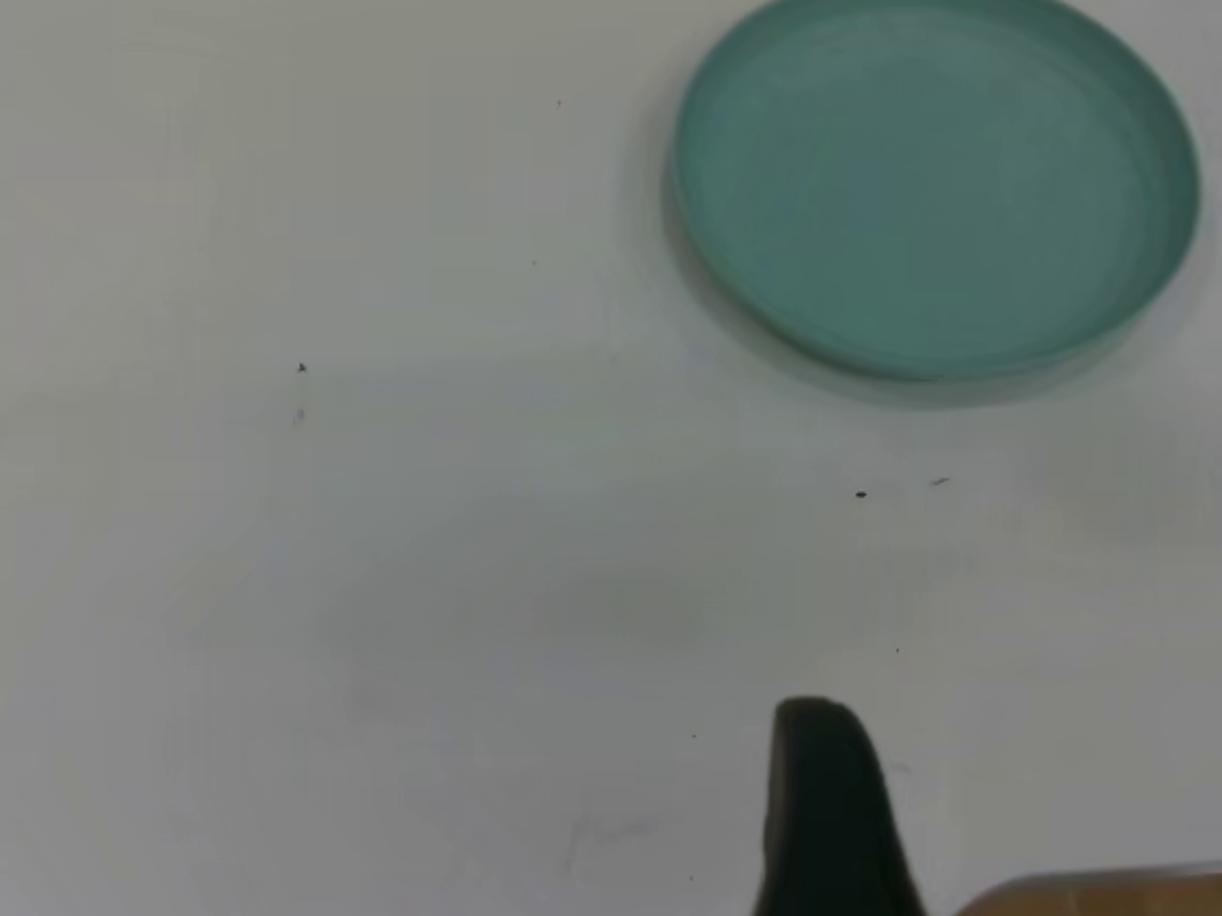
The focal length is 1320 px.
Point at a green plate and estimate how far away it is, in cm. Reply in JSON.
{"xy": [934, 171], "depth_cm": 52.6}
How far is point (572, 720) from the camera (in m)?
0.43
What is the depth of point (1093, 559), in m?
0.46
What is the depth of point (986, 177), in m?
0.52
